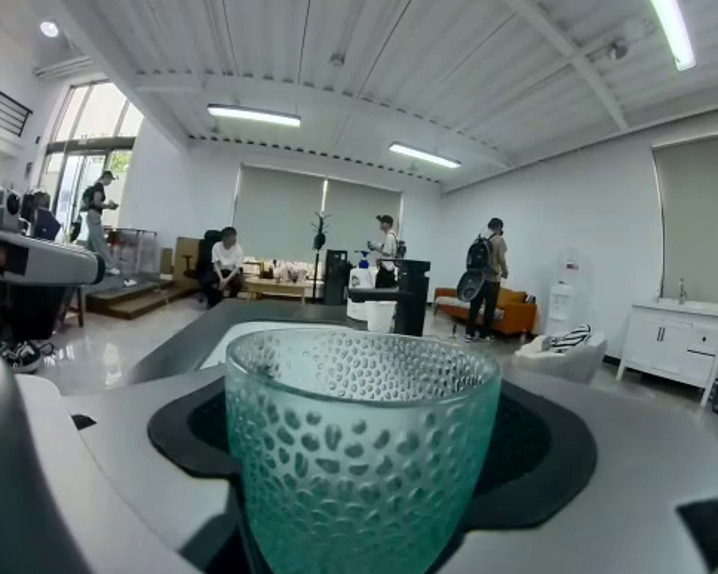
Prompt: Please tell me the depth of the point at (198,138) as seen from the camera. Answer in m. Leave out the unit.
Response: 3.11

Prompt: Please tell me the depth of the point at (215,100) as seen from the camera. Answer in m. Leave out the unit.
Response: 2.05

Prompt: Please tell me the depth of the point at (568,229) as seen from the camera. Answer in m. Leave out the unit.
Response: 2.27

